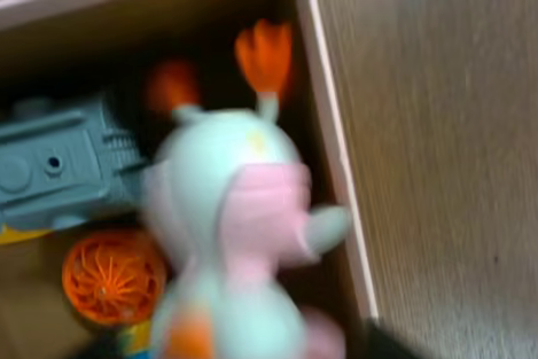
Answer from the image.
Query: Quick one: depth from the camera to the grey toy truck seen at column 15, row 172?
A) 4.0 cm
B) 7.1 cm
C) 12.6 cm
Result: C
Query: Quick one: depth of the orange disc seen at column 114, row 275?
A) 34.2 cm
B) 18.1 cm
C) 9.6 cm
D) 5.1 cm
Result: B
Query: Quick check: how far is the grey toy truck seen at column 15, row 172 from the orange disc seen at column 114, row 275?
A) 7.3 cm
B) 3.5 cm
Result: A
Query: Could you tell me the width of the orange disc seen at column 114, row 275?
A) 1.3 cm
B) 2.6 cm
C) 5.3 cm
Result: C
